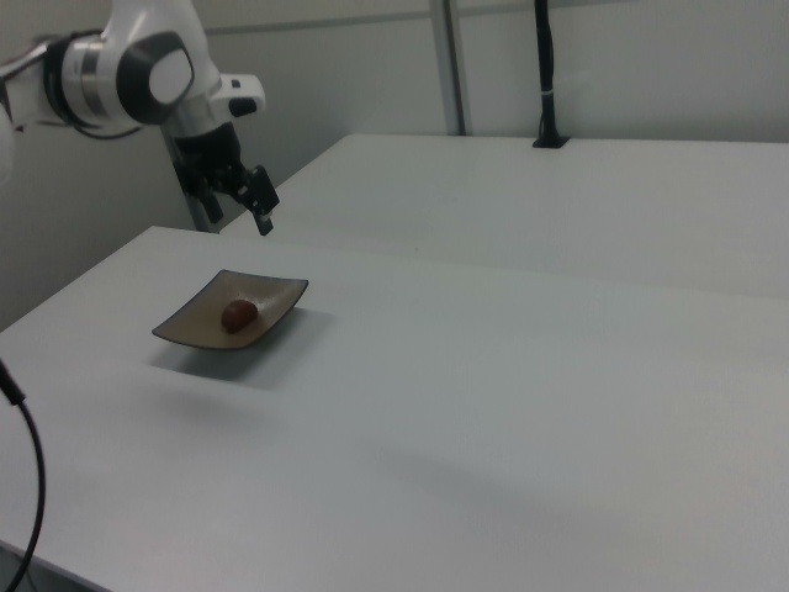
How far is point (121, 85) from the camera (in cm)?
76.0
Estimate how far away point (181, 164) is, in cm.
100.2
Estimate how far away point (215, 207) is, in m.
1.056
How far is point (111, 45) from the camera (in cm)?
76.6
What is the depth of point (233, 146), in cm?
94.6
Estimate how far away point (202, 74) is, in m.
0.870
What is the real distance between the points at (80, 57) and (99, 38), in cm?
2.8
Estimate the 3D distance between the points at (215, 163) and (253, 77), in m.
0.118
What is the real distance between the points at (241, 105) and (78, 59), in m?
0.193
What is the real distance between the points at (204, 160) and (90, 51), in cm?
19.7
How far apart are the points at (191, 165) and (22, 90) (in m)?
0.217
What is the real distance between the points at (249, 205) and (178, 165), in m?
0.116
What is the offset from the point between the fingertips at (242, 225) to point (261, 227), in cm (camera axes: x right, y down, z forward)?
3.4, 0.7, -3.8
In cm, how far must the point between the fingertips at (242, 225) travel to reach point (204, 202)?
6.0
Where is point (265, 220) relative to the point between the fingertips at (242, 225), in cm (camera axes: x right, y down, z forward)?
4.1, -0.2, -4.6
